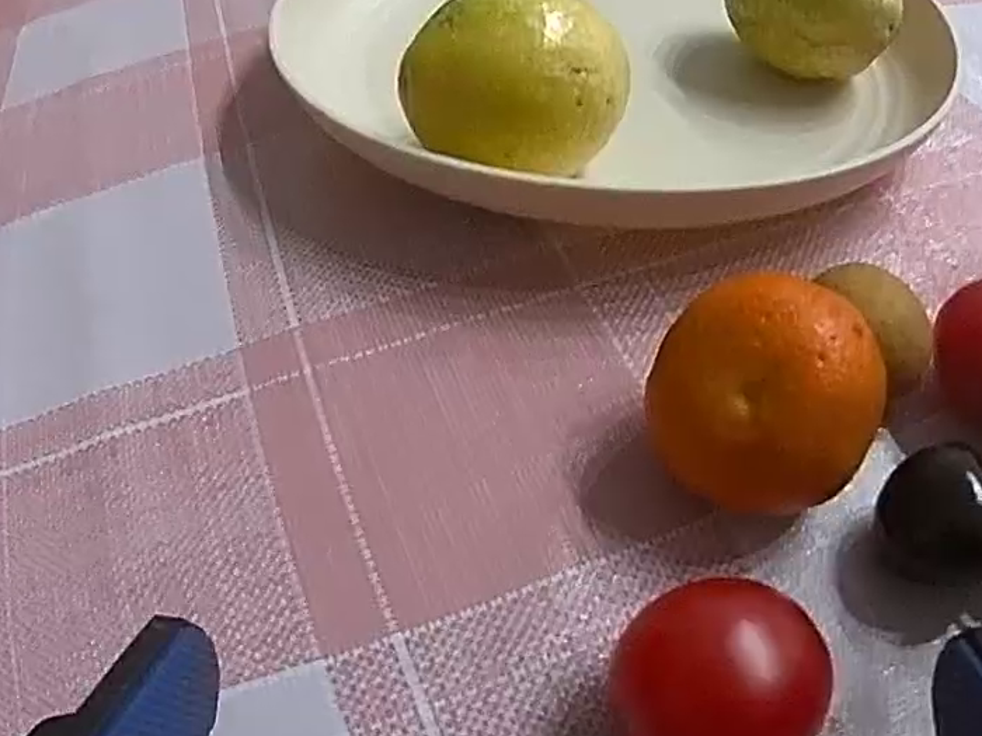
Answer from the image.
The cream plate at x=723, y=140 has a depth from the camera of 21.9 centimetres.
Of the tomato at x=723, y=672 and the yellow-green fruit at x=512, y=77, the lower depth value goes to the tomato.
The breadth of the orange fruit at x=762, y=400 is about 3.8 centimetres.
